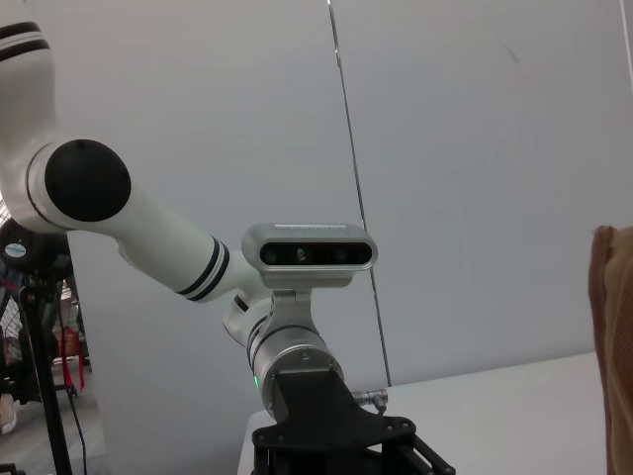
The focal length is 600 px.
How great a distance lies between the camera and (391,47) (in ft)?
2.677

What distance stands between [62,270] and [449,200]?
1.057 meters

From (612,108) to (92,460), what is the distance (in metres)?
1.905

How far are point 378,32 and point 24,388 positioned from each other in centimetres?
246.5

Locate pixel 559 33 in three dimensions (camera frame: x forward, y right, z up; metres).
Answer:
(0.829, 0.324, 0.282)

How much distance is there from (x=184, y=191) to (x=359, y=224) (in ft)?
0.792

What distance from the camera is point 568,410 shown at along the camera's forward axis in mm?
651

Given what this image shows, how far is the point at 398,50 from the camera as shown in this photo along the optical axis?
2.680 ft

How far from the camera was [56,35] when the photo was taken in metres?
0.791

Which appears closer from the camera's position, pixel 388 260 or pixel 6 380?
pixel 388 260

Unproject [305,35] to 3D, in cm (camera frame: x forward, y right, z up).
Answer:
(80.8, -2.4, 27.4)

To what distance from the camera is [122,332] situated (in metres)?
0.804

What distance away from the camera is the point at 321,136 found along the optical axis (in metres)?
0.816

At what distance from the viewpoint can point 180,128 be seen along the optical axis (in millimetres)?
805

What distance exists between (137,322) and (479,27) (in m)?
0.609

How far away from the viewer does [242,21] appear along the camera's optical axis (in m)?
0.802

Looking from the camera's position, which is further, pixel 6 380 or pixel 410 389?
pixel 6 380

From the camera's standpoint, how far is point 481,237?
836mm

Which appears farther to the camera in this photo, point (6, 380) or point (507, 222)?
point (6, 380)

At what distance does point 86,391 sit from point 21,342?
35.9 centimetres

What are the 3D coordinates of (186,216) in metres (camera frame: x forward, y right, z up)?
(0.808, -0.184, 0.031)
